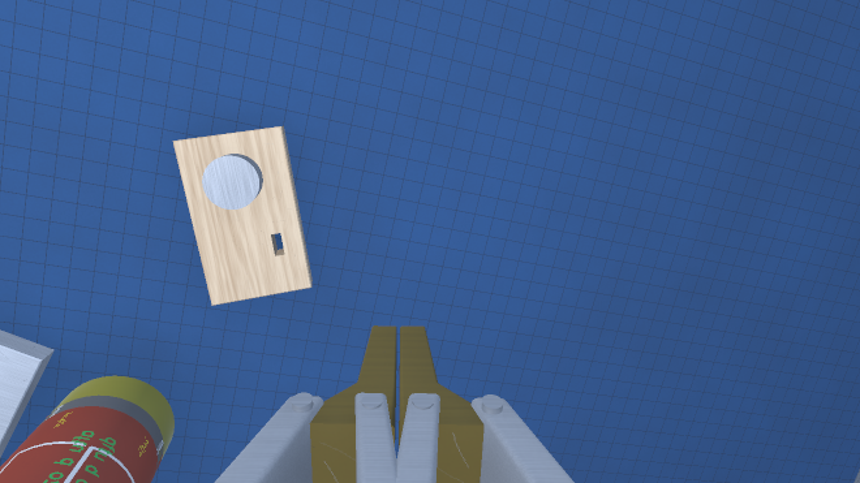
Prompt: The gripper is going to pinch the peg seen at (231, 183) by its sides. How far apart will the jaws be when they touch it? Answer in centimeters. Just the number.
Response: 2.1

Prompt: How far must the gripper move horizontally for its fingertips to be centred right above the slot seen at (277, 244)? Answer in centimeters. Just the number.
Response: 4.5

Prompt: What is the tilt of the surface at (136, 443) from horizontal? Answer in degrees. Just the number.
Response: 90

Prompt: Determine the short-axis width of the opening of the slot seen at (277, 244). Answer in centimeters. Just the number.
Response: 0.4

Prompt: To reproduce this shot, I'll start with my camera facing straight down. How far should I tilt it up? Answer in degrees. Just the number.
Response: 20

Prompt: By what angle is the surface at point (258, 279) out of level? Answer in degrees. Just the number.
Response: 0

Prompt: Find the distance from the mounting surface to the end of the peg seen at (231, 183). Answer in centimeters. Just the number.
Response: 1.0

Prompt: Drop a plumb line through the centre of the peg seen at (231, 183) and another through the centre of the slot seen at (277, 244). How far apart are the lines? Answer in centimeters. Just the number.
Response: 3.2

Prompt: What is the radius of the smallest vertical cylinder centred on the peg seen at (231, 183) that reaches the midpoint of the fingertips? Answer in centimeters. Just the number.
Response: 7.3

